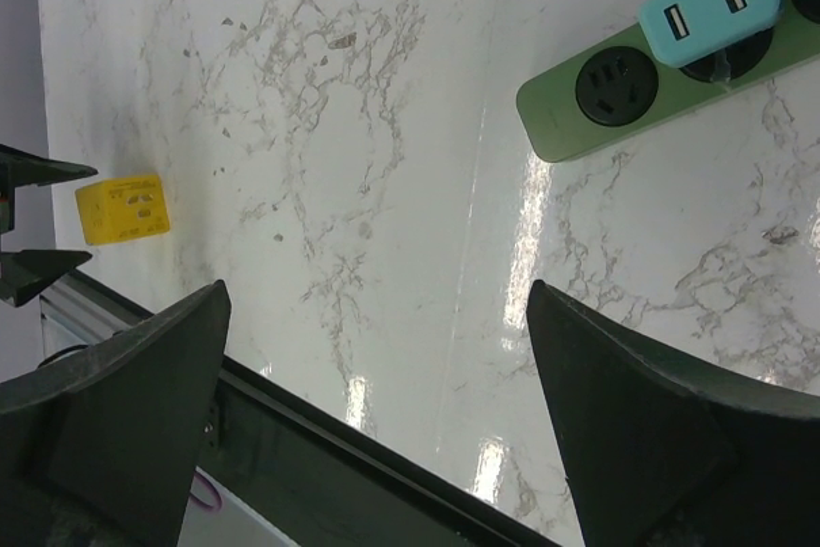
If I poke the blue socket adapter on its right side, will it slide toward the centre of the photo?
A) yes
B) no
A
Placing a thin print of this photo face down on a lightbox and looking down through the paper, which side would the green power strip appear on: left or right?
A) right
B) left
B
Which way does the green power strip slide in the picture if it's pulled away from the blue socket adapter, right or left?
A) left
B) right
A
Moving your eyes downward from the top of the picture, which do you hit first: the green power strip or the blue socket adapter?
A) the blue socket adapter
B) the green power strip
A
